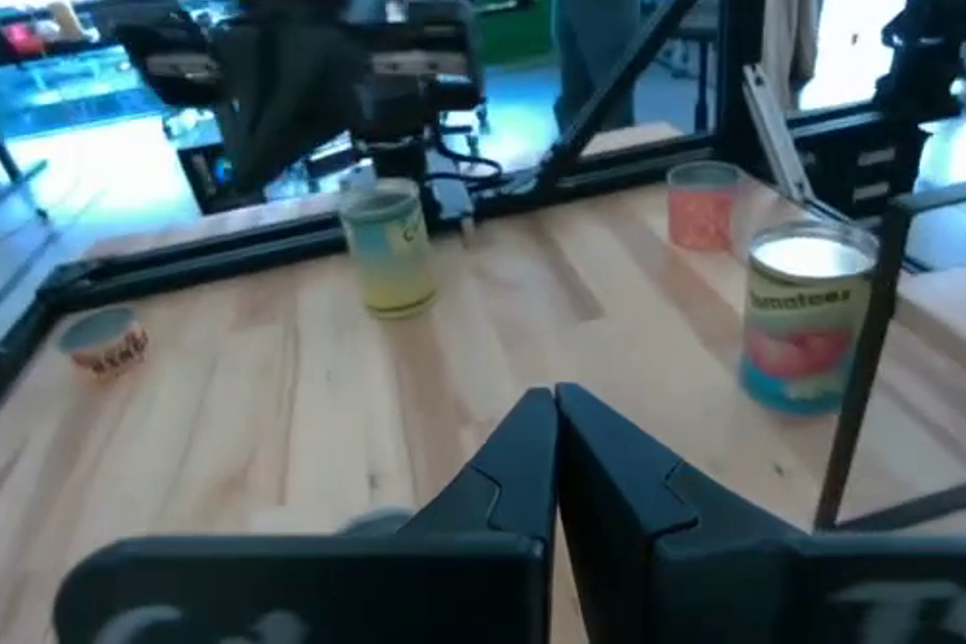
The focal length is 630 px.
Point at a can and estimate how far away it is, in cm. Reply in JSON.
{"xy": [808, 257], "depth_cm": 33.6}
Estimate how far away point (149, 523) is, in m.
0.374
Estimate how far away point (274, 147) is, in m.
0.279
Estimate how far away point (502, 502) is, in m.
0.065
